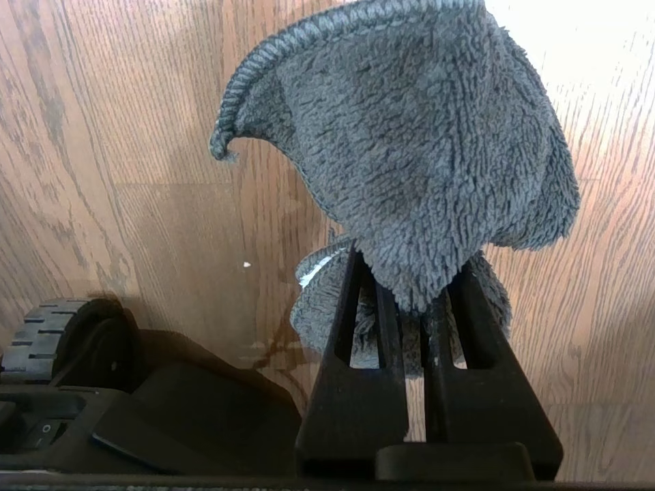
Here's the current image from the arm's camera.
### Is the point at (74, 440) nearer to the point the photo was taken from than the point at (68, 213)?
Yes

### Depth to the point at (517, 24), please. I need it in millimetres.
Approx. 369 millimetres

### Looking at this photo, what's the depth of the point at (81, 186)? I need it in millimetres.
Approx. 476 millimetres

### Find the distance between the point at (638, 398) and the camera. I need it in millimetres.
Approx. 539 millimetres

### Which has the lower depth value, the point at (69, 335) or the point at (559, 354)?
The point at (69, 335)

